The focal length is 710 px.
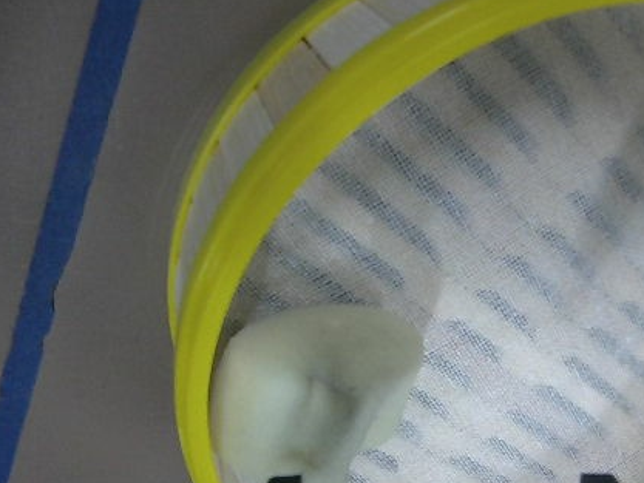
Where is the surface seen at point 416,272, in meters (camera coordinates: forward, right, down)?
(0.214, 0.028, 0.009)

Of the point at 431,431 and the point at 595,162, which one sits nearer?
the point at 595,162

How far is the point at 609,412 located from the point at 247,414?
0.485 ft

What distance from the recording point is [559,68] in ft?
0.632

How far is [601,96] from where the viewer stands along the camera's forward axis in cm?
20.0

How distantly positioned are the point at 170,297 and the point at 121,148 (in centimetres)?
4.7

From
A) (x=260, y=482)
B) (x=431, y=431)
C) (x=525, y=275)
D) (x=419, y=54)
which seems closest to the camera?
(x=419, y=54)

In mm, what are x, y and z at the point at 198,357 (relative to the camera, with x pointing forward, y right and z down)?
(168, -28, 27)

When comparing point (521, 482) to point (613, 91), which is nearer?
point (613, 91)

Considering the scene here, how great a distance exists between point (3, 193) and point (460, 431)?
16.6 cm

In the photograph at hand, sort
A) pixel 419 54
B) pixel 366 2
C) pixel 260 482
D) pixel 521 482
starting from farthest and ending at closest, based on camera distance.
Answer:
pixel 521 482
pixel 260 482
pixel 366 2
pixel 419 54

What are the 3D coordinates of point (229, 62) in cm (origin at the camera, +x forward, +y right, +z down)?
(20.0, -2.5, -4.9)

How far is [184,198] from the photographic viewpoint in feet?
0.675

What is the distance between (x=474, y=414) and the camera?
0.250m

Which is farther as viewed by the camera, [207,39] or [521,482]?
[521,482]

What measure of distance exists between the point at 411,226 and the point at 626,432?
13.5cm

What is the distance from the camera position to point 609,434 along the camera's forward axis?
266 mm

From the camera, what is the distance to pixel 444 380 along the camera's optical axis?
0.782 feet

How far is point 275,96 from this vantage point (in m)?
0.172

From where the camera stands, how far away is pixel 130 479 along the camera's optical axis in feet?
0.858

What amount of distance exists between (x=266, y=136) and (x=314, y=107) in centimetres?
1.6

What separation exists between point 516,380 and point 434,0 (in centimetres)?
14.2

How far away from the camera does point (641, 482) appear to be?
0.874 ft
